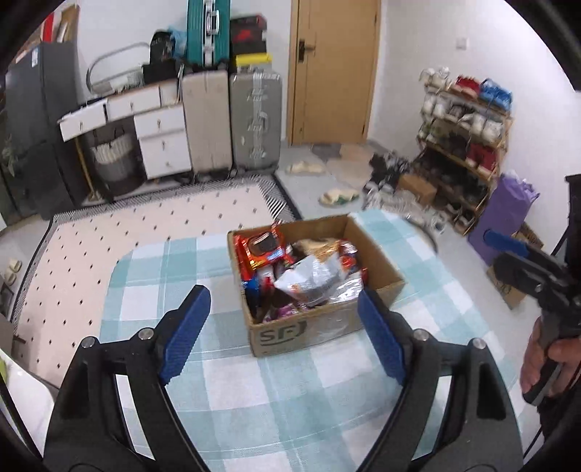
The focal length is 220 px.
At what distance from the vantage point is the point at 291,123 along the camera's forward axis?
256.6cm

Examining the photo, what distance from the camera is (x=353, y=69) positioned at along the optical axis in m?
2.29

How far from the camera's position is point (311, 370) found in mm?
318

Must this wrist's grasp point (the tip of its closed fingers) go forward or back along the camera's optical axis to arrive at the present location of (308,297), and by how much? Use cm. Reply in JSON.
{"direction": "forward", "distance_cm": 17.4}

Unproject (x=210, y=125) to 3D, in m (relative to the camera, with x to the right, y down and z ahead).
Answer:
(-0.620, -0.876, 1.672)

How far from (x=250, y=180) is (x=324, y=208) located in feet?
2.33

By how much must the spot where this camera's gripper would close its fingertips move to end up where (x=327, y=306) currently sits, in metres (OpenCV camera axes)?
(0.057, 0.067, 0.145)

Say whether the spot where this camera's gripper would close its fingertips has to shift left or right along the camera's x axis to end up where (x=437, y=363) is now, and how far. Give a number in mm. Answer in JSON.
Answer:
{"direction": "right", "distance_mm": 55}

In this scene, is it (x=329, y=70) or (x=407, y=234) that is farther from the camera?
(x=329, y=70)

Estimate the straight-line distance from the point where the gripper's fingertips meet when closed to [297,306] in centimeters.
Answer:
22.6

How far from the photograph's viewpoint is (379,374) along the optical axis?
0.999 ft

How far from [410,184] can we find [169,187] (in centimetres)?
218.7

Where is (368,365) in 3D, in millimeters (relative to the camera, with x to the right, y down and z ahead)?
(148, 240, 320)

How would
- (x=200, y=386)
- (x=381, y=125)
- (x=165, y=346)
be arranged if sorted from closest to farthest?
1. (x=165, y=346)
2. (x=200, y=386)
3. (x=381, y=125)

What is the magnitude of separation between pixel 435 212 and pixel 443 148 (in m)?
0.62

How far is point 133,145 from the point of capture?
5.424 feet

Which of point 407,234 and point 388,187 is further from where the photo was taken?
point 388,187

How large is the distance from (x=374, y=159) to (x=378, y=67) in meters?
1.46

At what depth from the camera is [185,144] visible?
5.598ft

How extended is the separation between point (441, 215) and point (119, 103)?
9.436 feet

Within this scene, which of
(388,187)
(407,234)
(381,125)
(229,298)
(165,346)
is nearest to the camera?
(165,346)

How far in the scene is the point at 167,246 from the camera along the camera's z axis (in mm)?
508

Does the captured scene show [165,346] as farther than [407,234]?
No

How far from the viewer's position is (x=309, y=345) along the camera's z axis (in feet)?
1.13

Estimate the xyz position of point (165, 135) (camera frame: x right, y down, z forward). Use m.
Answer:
(-1.006, -0.792, 1.589)

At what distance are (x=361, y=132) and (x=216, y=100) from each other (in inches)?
87.96

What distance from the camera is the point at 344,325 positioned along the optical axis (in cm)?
32.3
